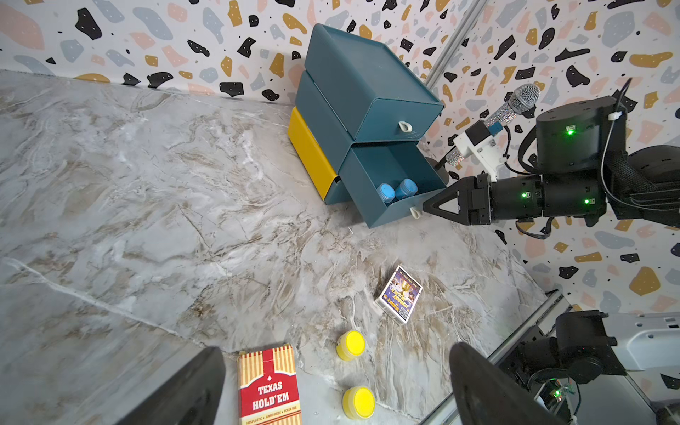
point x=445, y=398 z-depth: 37.3 cm
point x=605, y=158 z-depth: 26.0 cm
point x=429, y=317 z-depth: 44.5 cm
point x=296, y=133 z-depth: 51.9 cm
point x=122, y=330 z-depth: 26.9 cm
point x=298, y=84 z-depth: 63.3 cm
